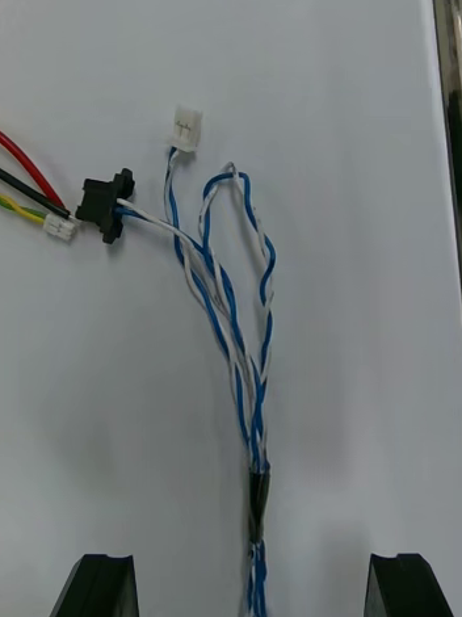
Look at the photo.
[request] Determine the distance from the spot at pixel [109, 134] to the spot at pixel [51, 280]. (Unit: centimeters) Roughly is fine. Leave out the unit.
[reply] 3
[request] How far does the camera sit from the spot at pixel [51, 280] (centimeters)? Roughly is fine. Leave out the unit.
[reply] 12
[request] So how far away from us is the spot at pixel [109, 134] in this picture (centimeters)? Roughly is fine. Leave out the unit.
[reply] 11
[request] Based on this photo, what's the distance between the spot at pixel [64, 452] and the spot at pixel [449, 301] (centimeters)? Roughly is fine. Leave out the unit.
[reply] 10
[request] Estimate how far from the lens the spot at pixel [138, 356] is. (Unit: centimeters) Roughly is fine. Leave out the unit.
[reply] 12
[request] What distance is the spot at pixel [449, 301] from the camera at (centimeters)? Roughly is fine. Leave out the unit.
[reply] 12
